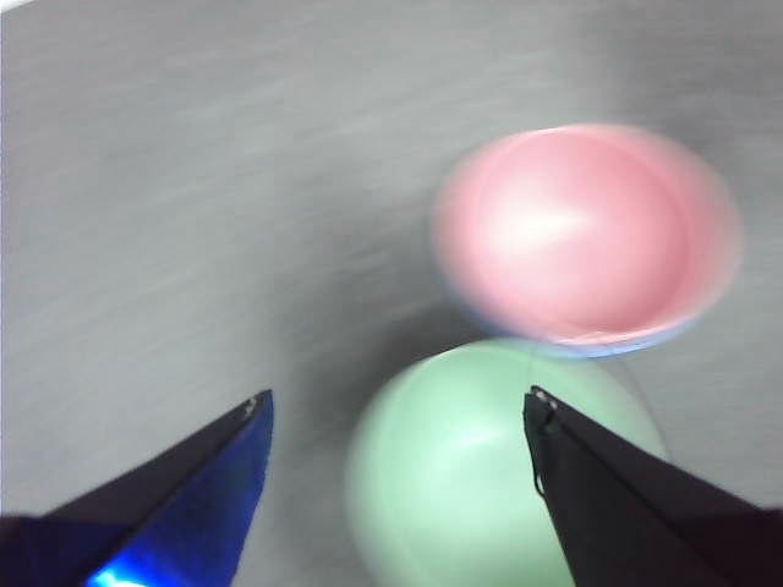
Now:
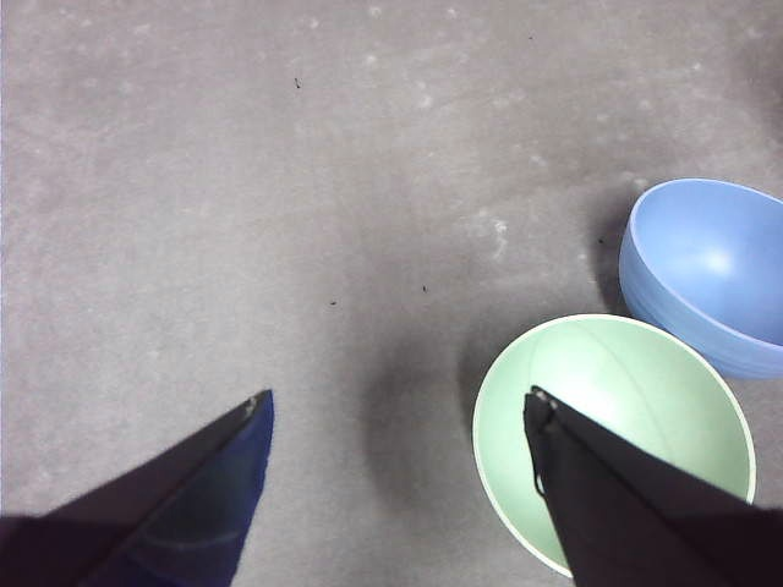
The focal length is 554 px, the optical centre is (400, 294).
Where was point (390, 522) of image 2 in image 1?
out of view
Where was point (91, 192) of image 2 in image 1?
out of view
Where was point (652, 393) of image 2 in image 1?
hidden
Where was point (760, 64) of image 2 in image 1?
[621, 39]
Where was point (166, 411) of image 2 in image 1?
hidden
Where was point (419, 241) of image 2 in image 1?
[311, 288]
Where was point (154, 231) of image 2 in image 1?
[35, 333]
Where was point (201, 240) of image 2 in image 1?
[85, 333]
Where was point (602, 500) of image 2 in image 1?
on the gripper
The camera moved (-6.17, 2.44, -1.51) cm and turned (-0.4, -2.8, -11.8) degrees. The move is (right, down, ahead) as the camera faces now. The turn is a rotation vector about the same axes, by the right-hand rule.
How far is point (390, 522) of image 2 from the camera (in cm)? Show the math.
In image 1: out of view, so can't triangulate
Estimated depth ~ 36.8 cm
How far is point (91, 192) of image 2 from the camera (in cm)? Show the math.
In image 1: out of view, so can't triangulate
Estimated depth ~ 51.4 cm
